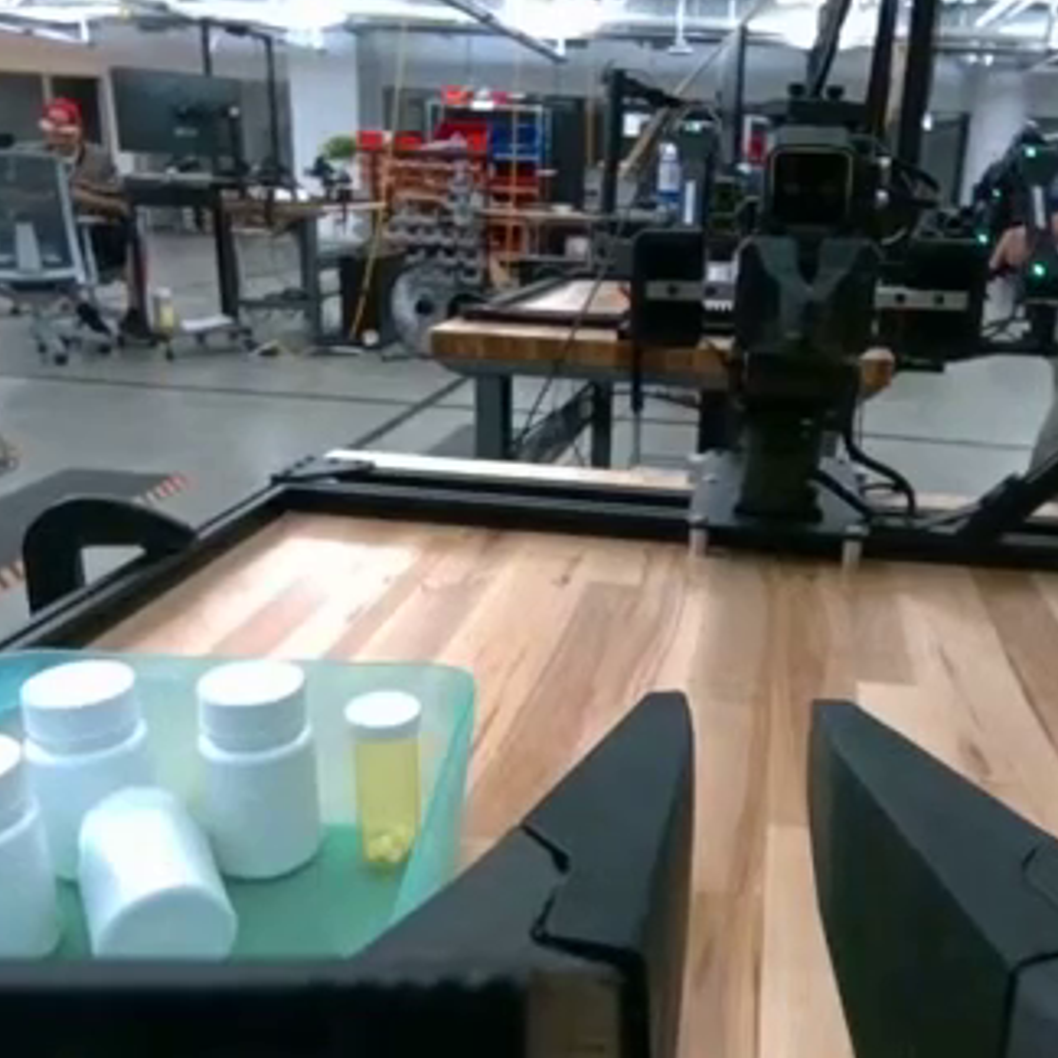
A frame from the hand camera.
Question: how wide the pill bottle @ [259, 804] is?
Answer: about 3.7 centimetres

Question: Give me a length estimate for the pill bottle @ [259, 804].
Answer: about 7.6 centimetres

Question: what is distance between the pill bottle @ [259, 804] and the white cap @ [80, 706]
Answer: about 6.8 centimetres

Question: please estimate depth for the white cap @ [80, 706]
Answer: about 35.6 centimetres

